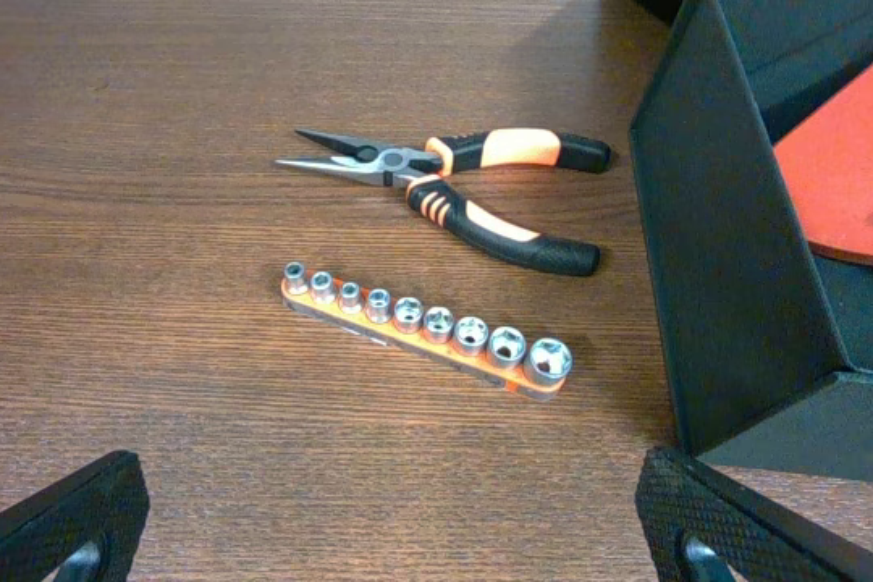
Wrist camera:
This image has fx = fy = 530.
Q1. Is the pliers seen at (374, 162) sitting left or right of the fingertips?
A1. Left

Q2. Measured only along the gripper's pointing direction, how far away from the fingertips is the box seen at (788, 320) in centimeters?
A2. 5.2 cm

Q3. Lateral shift needed to align the end effector with the box seen at (788, 320) in centimeters?
A3. Right: 10.7 cm

Q4. What's the remaining forward stroke to the pliers seen at (374, 162) in centimeters?
A4. 19.3 cm

Q5. how much up/down does the arm need to go, in the end effector's frame, to face the pliers seen at (374, 162) straight on
Use centimeters.
A5. Up: 1.5 cm

